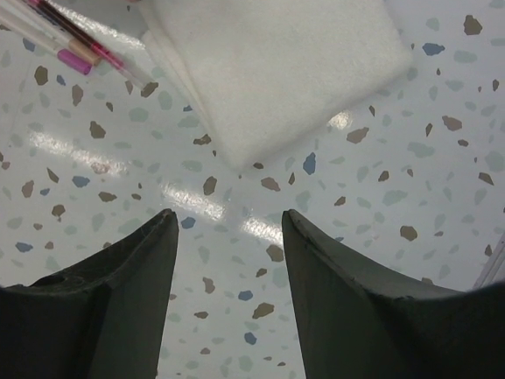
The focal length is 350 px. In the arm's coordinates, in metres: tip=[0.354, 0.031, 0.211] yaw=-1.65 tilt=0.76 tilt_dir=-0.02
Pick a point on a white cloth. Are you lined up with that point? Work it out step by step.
White cloth: pixel (272, 44)
Where the gripper would land, going straight down: (241, 172)
Offset right in the picture ≈ 0.027 m
Offset up in the picture ≈ 0.112 m
Picture right, in the arm's axes = (cos(yaw), sin(yaw)) = (cos(-1.65), sin(-1.65)) = (-0.079, -0.997)
Picture up, in the arm's axes = (-sin(yaw), cos(yaw)) = (0.997, -0.079)
Move = offset right × picture right + offset up × picture up = 0.027 × (-0.079, -0.997) + 0.112 × (0.997, -0.079) = (0.110, -0.036) m
New position = tip + move = (0.354, 0.031) + (0.110, -0.036) = (0.464, -0.005) m
Length of the move = √(0.110² + (-0.036)²) = 0.116 m
Lined up (within 0.02 m)? 0.116 ≥ 0.02, so no
